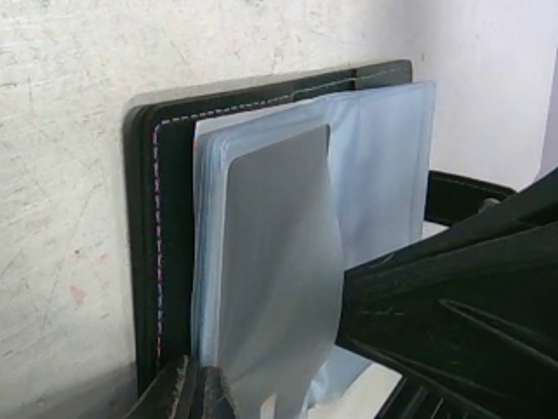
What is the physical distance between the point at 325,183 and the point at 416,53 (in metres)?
0.110

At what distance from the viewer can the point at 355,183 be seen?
20.8 centimetres

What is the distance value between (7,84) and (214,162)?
0.045m

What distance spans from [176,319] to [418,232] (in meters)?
0.149

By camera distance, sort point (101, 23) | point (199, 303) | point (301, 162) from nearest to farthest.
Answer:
1. point (101, 23)
2. point (199, 303)
3. point (301, 162)

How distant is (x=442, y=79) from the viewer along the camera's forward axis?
308 mm

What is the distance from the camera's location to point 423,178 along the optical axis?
0.868 feet

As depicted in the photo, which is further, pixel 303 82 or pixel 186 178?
pixel 303 82

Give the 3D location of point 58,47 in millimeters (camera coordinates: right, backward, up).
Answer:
(-35, -109, 25)

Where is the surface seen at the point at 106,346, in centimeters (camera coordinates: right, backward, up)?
(-3.3, -12.8, -2.6)

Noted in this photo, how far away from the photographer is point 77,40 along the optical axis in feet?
0.369

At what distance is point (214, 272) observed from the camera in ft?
0.463

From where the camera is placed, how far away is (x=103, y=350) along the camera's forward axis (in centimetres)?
12.7

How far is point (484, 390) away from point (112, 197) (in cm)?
12.6

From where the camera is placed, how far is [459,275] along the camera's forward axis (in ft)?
0.615

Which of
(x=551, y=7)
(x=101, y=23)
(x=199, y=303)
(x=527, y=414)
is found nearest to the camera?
(x=101, y=23)

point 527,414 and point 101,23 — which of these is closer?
point 101,23

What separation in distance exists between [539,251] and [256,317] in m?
0.074

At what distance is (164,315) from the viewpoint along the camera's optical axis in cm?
13.6

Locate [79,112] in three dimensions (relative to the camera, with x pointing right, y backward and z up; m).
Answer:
(-0.033, -0.115, 0.016)

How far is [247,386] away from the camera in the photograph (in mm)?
164

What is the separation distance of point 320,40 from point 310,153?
0.128 ft

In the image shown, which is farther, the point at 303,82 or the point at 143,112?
the point at 303,82
